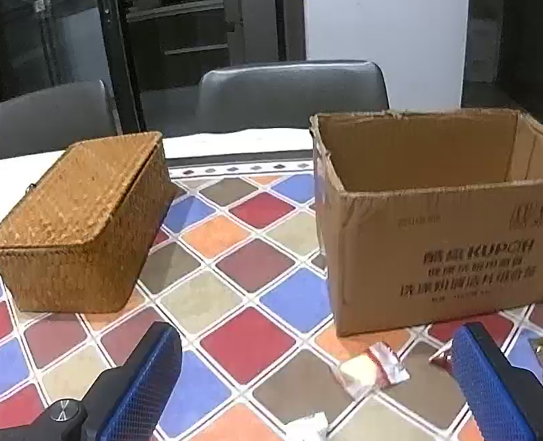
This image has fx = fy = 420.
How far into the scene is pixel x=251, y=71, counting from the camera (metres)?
Around 0.769 metres
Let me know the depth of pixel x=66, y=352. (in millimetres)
Around 367 millimetres
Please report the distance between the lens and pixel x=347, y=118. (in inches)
Around 15.2 inches
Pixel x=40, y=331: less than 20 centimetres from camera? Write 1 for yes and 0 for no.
0
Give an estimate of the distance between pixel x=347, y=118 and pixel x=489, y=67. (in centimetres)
Around 352.1 centimetres
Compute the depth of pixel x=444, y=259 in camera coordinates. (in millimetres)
Around 303 millimetres
